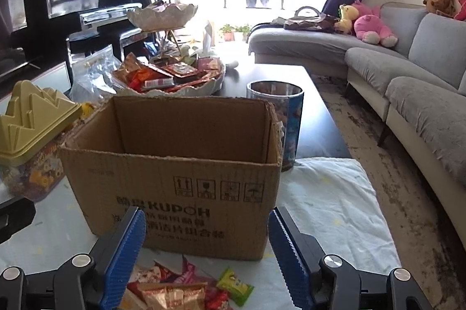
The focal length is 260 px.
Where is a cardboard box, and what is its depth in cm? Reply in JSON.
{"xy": [199, 163], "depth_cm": 21.1}
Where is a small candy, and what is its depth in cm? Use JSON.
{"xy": [240, 291], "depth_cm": 23.7}
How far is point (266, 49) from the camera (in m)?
1.81
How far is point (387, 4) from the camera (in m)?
1.85
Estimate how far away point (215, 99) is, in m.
0.33
